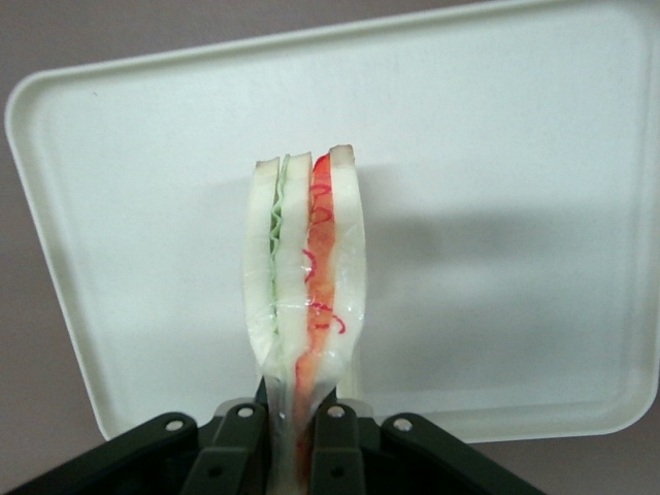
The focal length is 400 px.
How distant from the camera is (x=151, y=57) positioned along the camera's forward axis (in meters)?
0.23

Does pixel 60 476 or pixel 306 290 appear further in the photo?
pixel 306 290

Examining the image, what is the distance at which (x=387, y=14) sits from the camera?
22.0cm

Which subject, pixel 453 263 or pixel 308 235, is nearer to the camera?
pixel 308 235

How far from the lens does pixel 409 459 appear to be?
100mm

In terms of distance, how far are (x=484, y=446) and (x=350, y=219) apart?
0.23 m

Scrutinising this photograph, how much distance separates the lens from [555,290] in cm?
25.2

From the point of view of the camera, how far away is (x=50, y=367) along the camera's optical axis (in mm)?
294

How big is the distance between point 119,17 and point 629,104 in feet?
0.97

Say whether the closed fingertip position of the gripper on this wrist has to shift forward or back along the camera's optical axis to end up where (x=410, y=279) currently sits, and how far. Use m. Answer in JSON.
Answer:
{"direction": "forward", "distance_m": 0.092}

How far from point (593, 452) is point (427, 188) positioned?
0.22 meters

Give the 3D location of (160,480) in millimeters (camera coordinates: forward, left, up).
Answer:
(105, 45, -60)

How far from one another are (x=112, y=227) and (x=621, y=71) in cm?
31.6

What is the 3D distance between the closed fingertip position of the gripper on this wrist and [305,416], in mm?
44

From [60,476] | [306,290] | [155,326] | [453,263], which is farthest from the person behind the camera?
[155,326]

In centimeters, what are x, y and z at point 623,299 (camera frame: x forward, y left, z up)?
(25.1, -18.3, -2.9)

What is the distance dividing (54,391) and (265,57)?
28.4 cm

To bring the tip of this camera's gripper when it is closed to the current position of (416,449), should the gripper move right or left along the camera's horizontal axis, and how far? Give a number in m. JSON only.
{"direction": "right", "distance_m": 0.033}

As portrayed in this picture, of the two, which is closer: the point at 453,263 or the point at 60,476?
the point at 60,476

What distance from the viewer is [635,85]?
0.22 m

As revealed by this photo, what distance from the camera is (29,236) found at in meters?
0.27

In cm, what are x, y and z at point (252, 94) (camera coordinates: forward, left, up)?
(23.4, 4.7, 9.3)

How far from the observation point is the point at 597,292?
25.0 cm

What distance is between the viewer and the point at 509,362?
0.874ft

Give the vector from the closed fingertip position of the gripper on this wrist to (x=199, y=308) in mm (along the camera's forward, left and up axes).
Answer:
(108, 78, 14)

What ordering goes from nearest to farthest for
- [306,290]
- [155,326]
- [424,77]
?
[306,290], [424,77], [155,326]

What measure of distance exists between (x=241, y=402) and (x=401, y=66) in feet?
0.64
